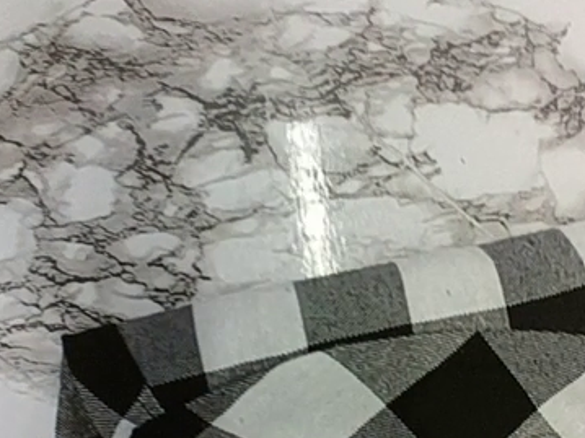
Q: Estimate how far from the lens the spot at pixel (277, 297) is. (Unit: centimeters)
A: 17.6 centimeters
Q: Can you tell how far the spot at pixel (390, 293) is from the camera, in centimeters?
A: 17.7 centimeters
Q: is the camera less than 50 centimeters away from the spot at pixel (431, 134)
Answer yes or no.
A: yes
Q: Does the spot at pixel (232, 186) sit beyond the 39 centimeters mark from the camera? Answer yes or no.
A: no
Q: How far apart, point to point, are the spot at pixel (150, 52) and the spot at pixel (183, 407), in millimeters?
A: 136 millimeters
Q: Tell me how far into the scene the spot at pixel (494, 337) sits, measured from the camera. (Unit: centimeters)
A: 17.4 centimeters
